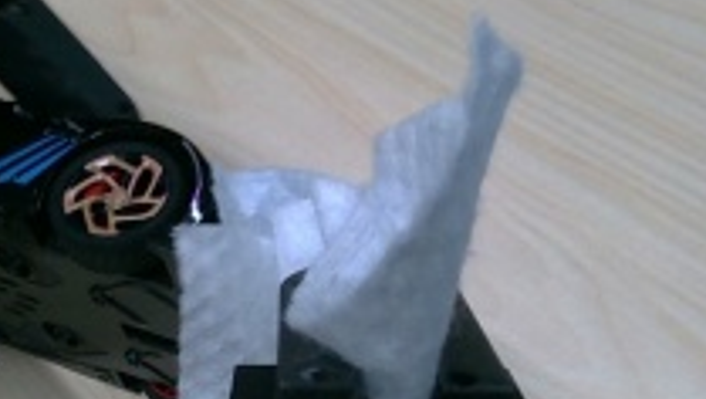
d(point (146,5), point (76,167)) (cm): 16.1
distance camera to the crumpled wipe at (386,235) (cm): 8.1
estimated depth of point (146,5) (cm): 25.9
camera-to-point (538,322) distance (cm): 17.6
